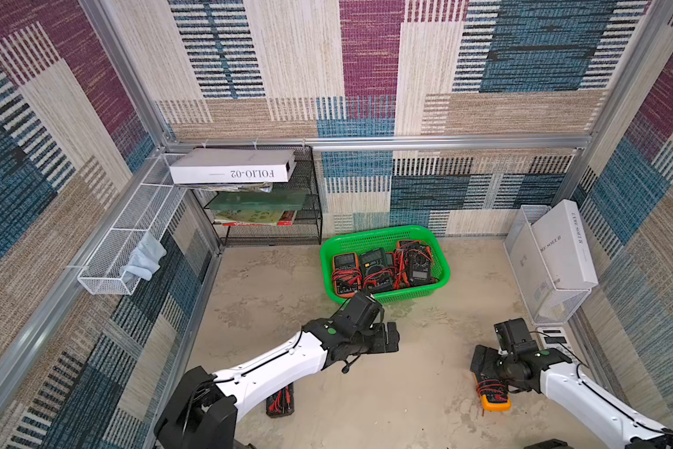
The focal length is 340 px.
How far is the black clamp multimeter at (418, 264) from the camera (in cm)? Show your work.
Edges: (418, 245), (418, 283)
Actual span ~ 11.5 cm
Apparent span = 283 - 245 = 38 px
Distance = focal length * actual span / apparent span = 340 * 11.5 / 38 = 102.9 cm
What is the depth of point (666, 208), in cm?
74.9
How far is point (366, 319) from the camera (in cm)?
66.2
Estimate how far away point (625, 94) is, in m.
0.85
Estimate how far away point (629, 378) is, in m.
0.88
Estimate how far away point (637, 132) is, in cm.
82.4
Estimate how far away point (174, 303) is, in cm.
100.8
